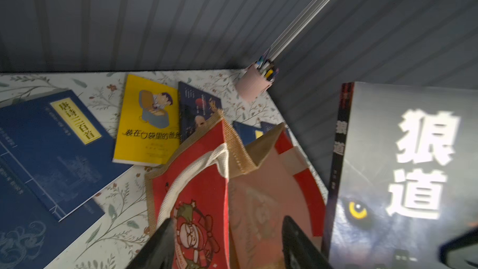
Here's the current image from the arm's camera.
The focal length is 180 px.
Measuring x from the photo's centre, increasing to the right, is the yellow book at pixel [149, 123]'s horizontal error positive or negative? negative
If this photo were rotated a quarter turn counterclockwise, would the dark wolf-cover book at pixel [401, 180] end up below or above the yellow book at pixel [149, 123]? above
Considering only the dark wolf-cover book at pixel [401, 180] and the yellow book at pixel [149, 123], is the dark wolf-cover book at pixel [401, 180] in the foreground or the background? the foreground
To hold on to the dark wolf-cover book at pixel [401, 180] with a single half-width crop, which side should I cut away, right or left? left
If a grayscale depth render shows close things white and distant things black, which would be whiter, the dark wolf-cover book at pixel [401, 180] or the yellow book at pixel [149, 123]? the dark wolf-cover book
